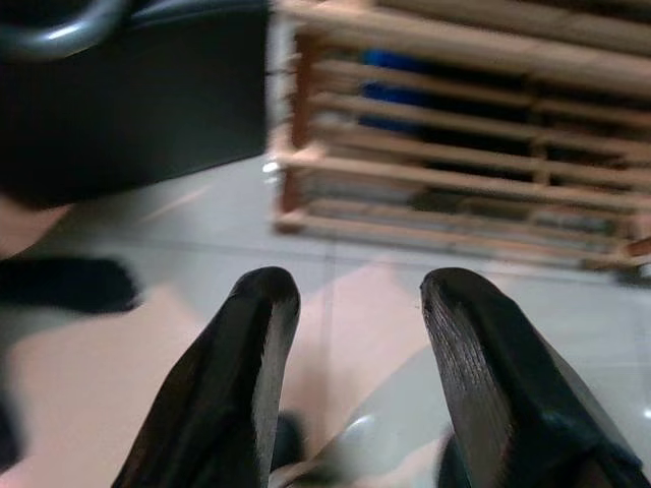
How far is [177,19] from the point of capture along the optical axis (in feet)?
1.295

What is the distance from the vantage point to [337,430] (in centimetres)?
63.5

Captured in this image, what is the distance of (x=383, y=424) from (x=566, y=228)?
1.663 ft

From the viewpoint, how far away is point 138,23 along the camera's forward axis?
380 millimetres

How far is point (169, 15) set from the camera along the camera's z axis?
1.272ft

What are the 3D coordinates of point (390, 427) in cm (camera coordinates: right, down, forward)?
(9.6, 29.1, 65.2)

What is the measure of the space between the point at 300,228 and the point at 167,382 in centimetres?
65.6

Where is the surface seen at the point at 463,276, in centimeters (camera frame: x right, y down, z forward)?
(2.9, 0.7, 9.1)

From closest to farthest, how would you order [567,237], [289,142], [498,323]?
[498,323]
[289,142]
[567,237]

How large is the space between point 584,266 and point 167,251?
808mm

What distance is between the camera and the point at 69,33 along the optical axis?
352 mm

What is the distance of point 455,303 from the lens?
0.267ft

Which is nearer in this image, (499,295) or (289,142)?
(499,295)

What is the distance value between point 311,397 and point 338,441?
7.7 cm

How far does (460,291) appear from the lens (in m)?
0.082

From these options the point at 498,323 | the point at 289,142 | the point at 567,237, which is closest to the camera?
the point at 498,323

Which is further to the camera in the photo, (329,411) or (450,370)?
(329,411)

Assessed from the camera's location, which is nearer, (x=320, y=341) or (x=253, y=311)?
(x=253, y=311)

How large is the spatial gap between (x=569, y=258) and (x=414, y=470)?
1.594 ft

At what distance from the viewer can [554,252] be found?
0.788 m

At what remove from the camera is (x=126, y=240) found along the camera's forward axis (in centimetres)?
82.6

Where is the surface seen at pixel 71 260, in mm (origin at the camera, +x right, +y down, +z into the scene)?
(-509, 35, 816)

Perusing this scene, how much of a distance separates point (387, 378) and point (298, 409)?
150mm
